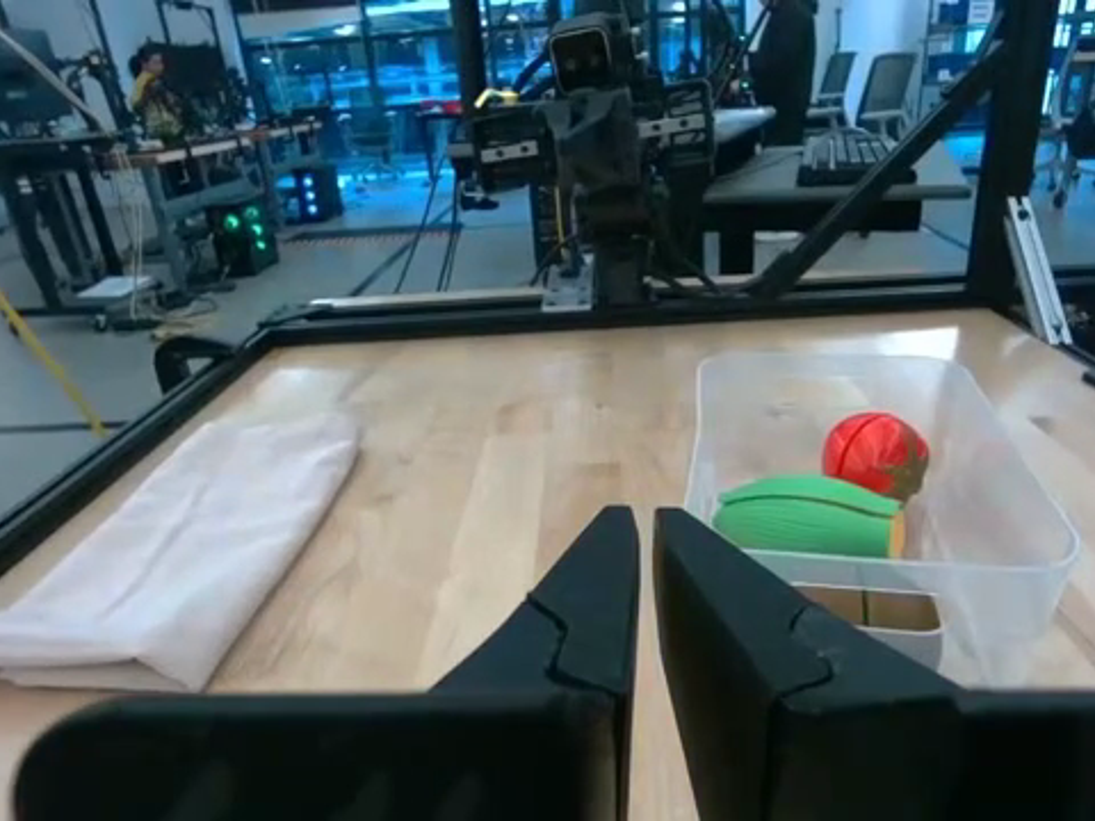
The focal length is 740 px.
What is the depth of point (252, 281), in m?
3.97
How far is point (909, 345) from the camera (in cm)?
63.8
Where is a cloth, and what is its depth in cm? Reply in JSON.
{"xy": [126, 623], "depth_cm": 33.3}
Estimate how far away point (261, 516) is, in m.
0.42
